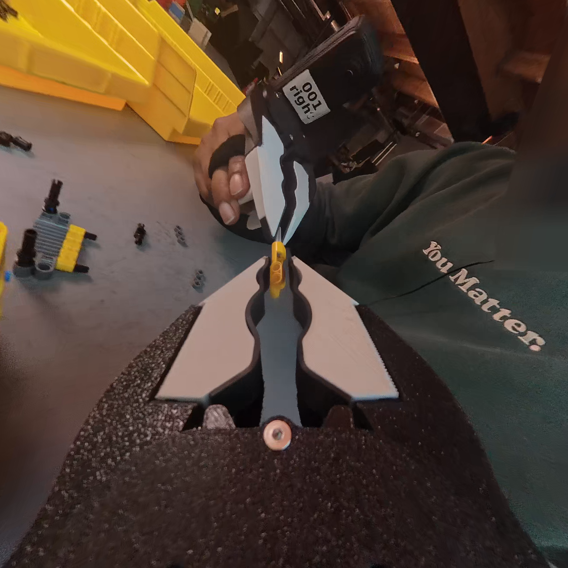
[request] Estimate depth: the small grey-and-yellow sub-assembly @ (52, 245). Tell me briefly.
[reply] Close to 14.7 centimeters.
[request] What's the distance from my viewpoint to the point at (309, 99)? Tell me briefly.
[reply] It's about 21.7 centimeters away.
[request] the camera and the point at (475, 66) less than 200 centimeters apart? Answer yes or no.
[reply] No
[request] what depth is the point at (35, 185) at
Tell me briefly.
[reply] Somewhere near 17.1 centimeters.
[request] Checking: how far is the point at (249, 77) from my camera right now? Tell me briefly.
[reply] About 406.4 centimeters from the camera.
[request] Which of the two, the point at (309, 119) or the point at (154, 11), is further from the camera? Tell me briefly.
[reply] The point at (154, 11), by depth.
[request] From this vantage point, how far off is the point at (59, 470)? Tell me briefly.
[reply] Its depth is about 10.0 centimeters.
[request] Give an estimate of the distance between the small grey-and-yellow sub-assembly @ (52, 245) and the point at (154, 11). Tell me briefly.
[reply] The distance is about 56.6 centimeters.
